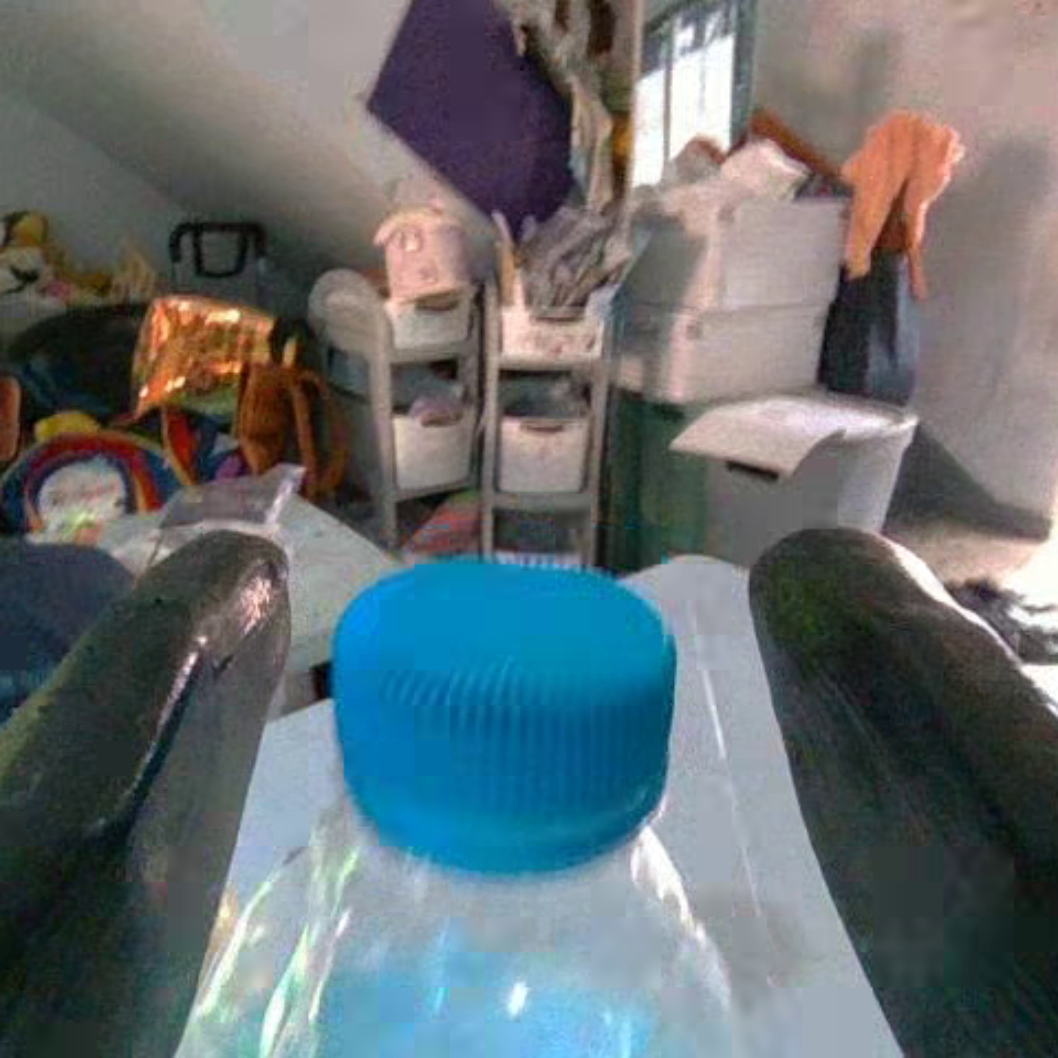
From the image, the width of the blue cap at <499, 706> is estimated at 29 millimetres.
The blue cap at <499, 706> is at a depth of 69 millimetres.
